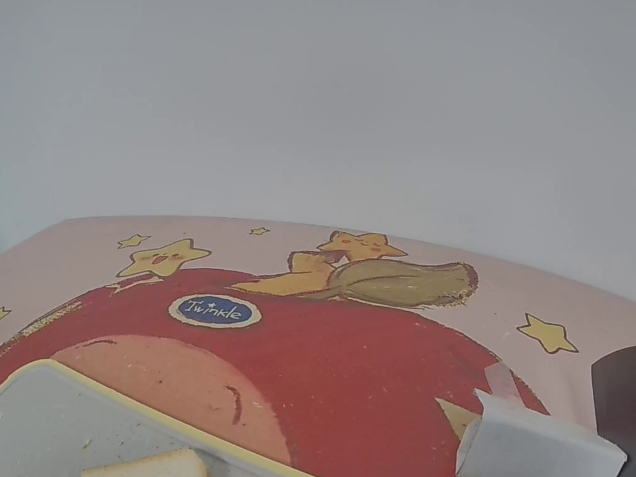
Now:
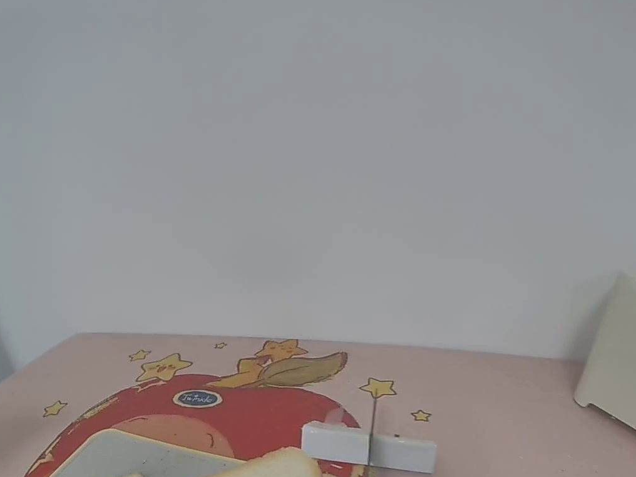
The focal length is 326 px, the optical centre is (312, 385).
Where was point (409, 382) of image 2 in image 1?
[587, 335]
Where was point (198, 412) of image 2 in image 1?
[213, 338]
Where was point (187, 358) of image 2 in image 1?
[204, 246]
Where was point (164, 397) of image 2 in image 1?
[155, 304]
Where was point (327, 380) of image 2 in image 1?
[457, 305]
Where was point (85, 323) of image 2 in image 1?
[72, 205]
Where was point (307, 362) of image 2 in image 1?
[410, 269]
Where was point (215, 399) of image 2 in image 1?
[248, 314]
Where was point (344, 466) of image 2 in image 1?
out of view
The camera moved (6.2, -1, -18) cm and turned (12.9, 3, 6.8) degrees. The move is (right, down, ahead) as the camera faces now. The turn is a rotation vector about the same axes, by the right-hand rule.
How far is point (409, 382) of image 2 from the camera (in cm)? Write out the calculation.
In image 1: (587, 335)
Lens distortion: too large to triangulate
Depth ≈ 38.0 cm
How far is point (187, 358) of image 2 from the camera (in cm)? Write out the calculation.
In image 1: (204, 246)
Lens distortion: too large to triangulate
Depth ≈ 47.7 cm
